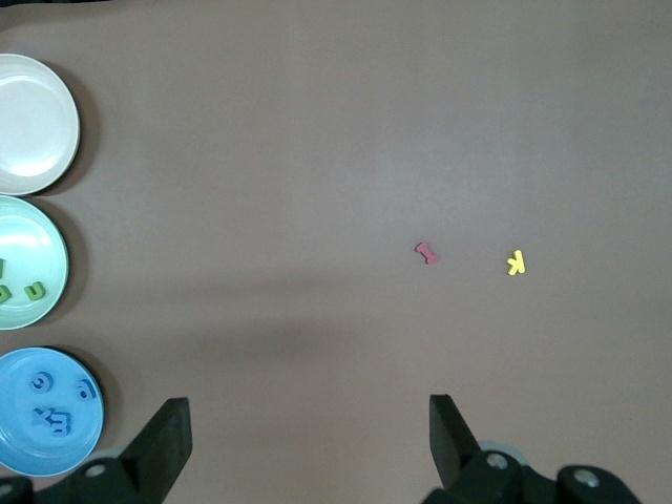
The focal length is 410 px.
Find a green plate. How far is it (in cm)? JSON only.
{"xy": [33, 235], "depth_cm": 60.4}
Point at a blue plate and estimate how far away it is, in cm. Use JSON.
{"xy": [33, 458], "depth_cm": 61.9}
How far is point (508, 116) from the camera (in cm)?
56.9
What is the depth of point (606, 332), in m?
0.58
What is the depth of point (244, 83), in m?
0.58
